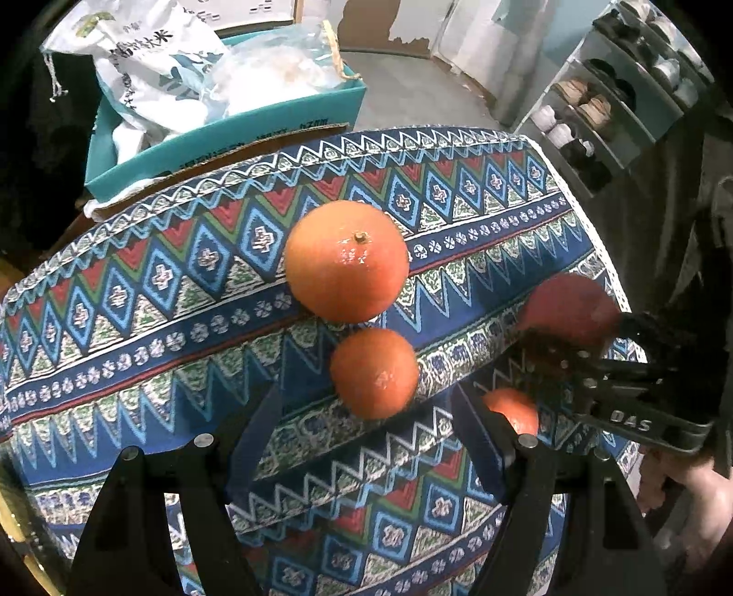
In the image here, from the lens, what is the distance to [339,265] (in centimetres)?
12.6

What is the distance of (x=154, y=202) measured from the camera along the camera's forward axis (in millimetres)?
142

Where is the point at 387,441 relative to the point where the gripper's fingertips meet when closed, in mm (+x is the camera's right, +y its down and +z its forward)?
(14, 46, 27)

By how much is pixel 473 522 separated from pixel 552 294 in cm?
16.2

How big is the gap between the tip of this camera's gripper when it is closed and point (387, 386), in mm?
12

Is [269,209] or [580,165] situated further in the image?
[580,165]

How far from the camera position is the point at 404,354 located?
13.7cm

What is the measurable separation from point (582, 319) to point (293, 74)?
389 mm

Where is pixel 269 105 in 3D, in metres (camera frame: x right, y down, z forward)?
(-0.100, -0.213, 0.226)

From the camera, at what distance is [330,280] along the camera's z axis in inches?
5.04

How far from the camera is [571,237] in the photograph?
23.0 centimetres

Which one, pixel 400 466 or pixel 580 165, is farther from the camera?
pixel 580 165

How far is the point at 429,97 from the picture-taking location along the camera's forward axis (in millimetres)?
921

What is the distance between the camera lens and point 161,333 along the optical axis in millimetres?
138

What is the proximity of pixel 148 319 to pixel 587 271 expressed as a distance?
37.7cm

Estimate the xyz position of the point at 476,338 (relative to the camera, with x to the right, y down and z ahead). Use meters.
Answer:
(0.080, 0.021, 0.191)

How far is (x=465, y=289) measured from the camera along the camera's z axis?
0.200 m

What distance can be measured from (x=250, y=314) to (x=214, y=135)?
0.696 ft

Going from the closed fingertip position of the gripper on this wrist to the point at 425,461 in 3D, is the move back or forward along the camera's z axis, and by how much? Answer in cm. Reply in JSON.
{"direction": "forward", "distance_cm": 2.6}

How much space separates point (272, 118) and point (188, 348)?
0.253 metres

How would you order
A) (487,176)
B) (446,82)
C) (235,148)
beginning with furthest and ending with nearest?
(446,82), (235,148), (487,176)

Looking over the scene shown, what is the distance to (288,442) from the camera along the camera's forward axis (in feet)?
0.473

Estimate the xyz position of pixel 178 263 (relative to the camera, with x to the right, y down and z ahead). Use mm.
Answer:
(-116, -28, 145)

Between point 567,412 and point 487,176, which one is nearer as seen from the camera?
point 567,412

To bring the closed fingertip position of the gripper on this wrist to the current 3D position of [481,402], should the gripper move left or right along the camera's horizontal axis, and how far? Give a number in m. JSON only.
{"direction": "right", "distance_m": 0.042}

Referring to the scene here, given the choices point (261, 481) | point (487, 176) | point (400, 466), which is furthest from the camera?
point (487, 176)

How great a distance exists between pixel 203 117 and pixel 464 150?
30.2cm
